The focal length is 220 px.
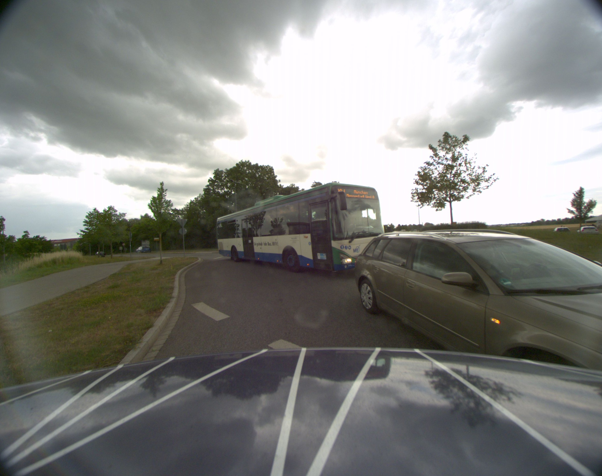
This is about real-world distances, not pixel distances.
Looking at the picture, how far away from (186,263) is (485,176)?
2141 cm

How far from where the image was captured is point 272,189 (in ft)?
133

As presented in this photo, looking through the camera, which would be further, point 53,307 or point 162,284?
point 162,284

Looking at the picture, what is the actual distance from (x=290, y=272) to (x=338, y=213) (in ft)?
11.8

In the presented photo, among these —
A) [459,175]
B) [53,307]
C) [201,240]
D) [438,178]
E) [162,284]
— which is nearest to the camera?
[53,307]

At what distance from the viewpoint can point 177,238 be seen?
50925mm

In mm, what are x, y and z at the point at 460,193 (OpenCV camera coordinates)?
(12142, -3325, 16450)

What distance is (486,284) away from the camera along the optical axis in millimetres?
2766

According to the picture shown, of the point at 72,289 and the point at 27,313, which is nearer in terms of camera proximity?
the point at 27,313

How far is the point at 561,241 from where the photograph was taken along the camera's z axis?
414 inches

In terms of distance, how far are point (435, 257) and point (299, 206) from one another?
5506mm

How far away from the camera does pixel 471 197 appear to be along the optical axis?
1669 centimetres

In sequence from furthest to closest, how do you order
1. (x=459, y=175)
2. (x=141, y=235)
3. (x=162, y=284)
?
(x=141, y=235), (x=459, y=175), (x=162, y=284)

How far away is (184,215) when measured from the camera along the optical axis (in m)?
54.9

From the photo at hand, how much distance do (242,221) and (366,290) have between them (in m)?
9.34

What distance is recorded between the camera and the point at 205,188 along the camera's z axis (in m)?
42.9

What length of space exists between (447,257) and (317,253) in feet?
18.8

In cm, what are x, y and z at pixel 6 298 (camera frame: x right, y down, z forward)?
(-957, 197, 730)

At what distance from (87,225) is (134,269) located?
2373 centimetres

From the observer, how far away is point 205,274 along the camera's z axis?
409 inches

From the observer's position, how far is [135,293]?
264 inches

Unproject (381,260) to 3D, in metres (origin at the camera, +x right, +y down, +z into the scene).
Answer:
(1.34, 0.37, 3.62)

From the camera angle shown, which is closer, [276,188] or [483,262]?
[483,262]
